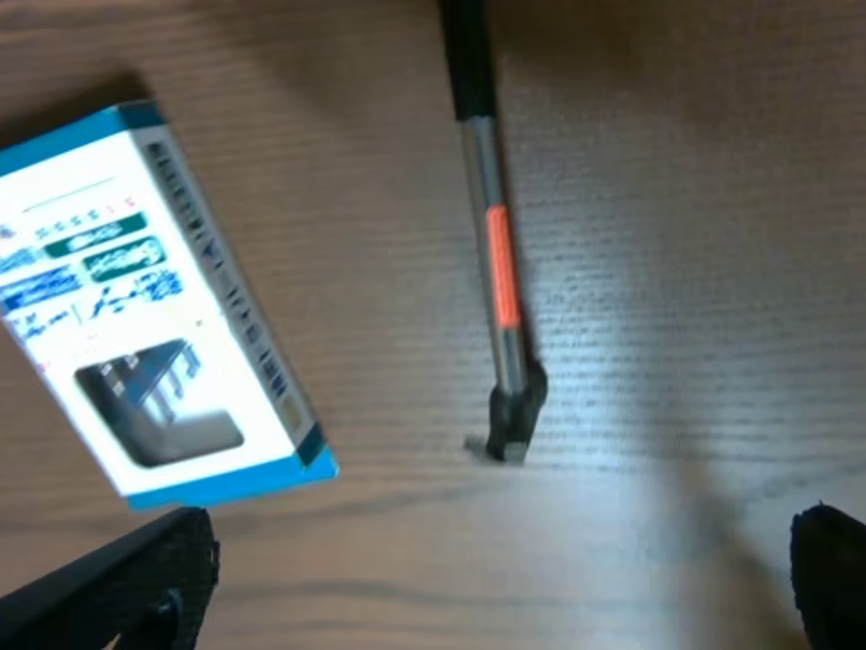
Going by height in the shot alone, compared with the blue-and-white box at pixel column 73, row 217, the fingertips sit lower.
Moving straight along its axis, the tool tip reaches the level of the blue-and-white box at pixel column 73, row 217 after 10.7 cm.
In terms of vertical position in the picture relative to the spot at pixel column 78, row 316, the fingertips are further down.
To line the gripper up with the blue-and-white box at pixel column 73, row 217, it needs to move 13.5 cm left.
